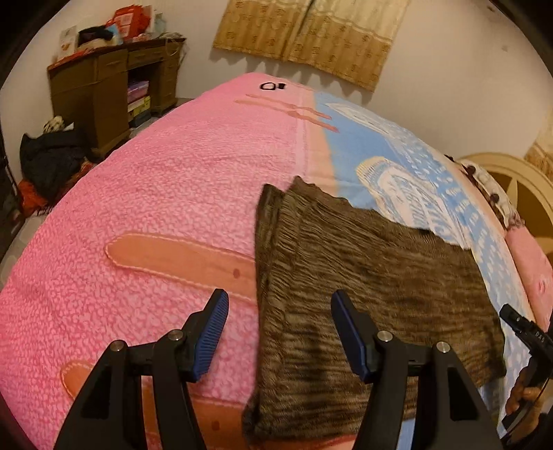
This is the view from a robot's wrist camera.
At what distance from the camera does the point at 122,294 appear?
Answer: 0.127 m
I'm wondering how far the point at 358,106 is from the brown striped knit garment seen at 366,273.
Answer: 1.186 m
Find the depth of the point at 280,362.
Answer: 0.131 m
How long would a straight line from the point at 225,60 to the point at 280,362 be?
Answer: 2.278 m
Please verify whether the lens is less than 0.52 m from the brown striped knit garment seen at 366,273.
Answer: yes
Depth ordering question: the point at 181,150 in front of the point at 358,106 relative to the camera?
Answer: yes
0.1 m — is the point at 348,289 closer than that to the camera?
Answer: no
